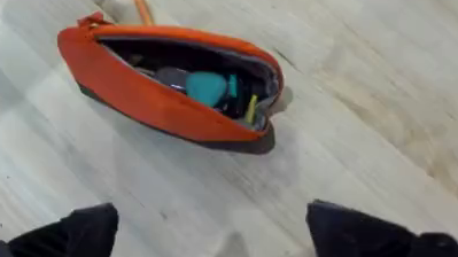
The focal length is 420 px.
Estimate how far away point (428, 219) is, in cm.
39.9
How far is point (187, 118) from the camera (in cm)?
38.1
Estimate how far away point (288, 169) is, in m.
0.430
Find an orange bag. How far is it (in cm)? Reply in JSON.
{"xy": [116, 55], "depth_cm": 37.8}
